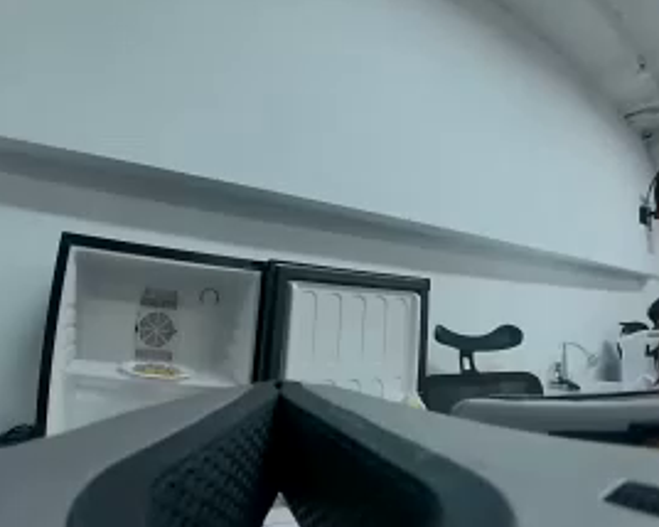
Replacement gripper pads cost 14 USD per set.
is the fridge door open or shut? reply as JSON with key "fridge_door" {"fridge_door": "open"}
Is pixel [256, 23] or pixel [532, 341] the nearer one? pixel [256, 23]
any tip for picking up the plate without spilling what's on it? Grip the rim, keep it level
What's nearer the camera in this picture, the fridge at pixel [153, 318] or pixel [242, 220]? the fridge at pixel [153, 318]
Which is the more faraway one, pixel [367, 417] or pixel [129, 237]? pixel [129, 237]
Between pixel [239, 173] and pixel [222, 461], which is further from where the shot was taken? pixel [239, 173]
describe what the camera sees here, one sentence A gripper's grey and black fingers point toward an open fridge with a plate inside, with an office chair and a desk to the right against a pale wall.
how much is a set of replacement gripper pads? A set costs 14 USD.
